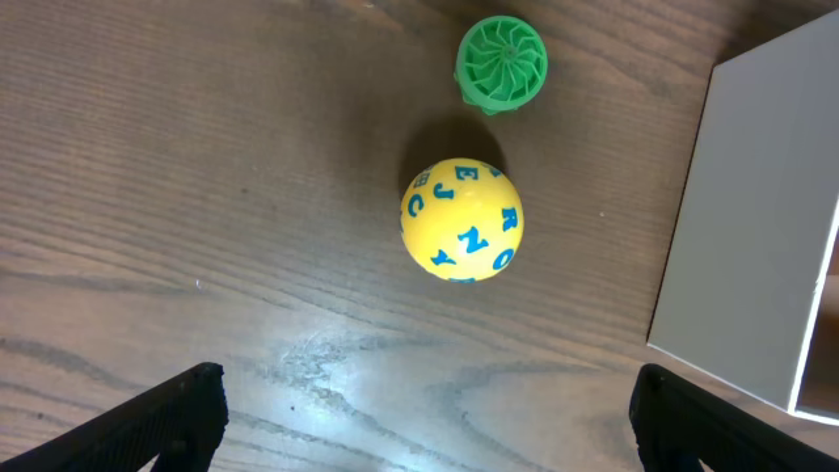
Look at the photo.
[request] Based on the wrist camera, what up or down move of the end effector aligns it with the small round green plastic toy at (x=502, y=54)?
Options: down: 0.06 metres | up: 0.06 metres
[reply] up: 0.06 metres
[request] if the hand moves 0.089 metres straight ahead, does it still fall short of the small round green plastic toy at (x=502, y=54)
Options: Yes | No
[reply] Yes
[request] Is the separation between the box at (x=747, y=308) and the tool tip below 0.4 metres?
Options: Yes | No
[reply] Yes
[request] quick check: the ball at (x=462, y=218) left or right of the tool tip
Options: right | left
[reply] right
[request] quick check: the small round green plastic toy at (x=502, y=54) left or right of the tool tip
Options: right | left
[reply] right
[request] What distance along the pointing axis separates the jaws from the ball at (x=462, y=218)?
Options: 0.03 metres | 0.11 metres | 0.06 metres | 0.21 metres
[reply] 0.11 metres
